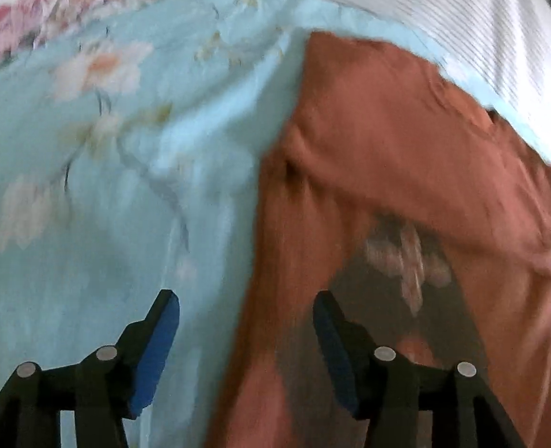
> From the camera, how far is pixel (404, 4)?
32 cm or so.
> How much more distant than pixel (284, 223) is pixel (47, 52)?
3 cm farther.
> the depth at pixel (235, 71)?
The camera is 23 cm from pixel (235, 71).
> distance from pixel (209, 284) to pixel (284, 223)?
Approximately 5 cm.
